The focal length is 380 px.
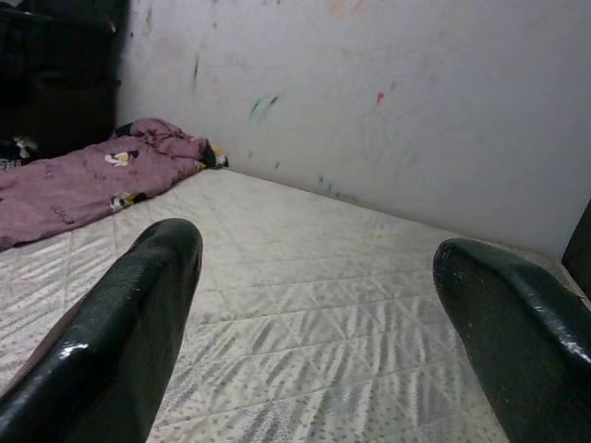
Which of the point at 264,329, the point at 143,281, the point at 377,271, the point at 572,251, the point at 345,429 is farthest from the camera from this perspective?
the point at 572,251

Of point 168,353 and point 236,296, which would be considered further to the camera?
point 236,296

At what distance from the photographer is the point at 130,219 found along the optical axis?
1010 millimetres

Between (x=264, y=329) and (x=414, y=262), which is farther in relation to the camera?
(x=414, y=262)

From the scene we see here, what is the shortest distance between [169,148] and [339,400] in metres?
1.176

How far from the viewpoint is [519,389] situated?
0.068 metres

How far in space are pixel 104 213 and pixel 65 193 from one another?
14.3cm

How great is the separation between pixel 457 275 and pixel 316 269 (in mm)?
835

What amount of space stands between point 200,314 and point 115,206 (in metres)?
0.507

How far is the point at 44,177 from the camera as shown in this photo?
1.122m

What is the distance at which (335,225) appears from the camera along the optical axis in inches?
46.14

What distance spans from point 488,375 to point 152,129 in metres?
1.606

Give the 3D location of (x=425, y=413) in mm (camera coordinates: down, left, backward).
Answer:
(308, -202, -585)

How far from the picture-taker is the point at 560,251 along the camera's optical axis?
3.916ft

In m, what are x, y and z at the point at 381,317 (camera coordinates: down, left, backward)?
(0.210, -0.178, -0.784)

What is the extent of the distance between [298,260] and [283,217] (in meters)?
0.255

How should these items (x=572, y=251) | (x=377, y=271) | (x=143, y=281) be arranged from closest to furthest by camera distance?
(x=143, y=281) → (x=377, y=271) → (x=572, y=251)

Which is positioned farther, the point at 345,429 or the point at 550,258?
the point at 550,258

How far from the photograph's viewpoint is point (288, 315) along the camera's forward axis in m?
0.746

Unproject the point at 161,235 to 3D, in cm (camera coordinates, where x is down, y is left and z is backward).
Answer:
(0.4, 3.2, -8.8)

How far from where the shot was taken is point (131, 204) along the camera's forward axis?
108.5 cm

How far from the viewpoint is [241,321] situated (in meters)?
0.707

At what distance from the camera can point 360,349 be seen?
69.1cm
